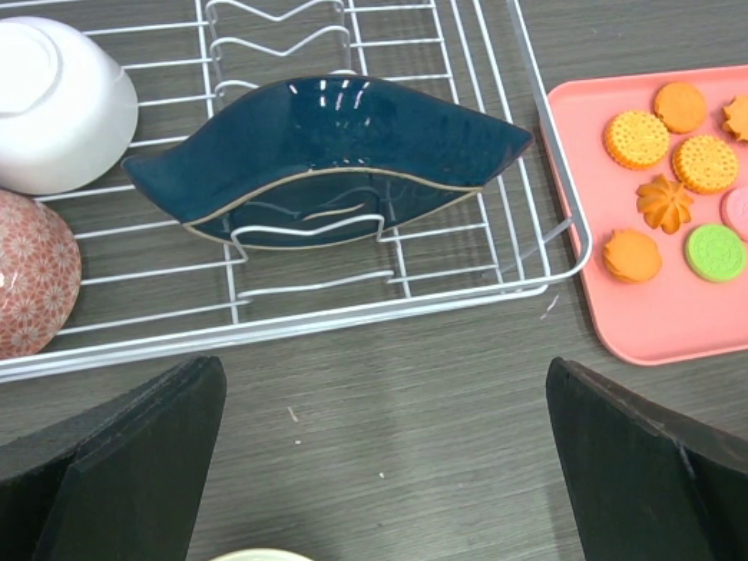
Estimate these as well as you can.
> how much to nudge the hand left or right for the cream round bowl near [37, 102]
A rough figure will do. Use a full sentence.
In the left-right direction, the cream round bowl near [37, 102] is displaced from the claw by 8 inches to the left.
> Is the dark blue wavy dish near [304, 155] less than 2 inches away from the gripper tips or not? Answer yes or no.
No.
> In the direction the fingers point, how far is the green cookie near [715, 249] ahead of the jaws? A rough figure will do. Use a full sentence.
Measured along the approach axis, the fingertips are short of the green cookie near [715, 249] by 8 inches.
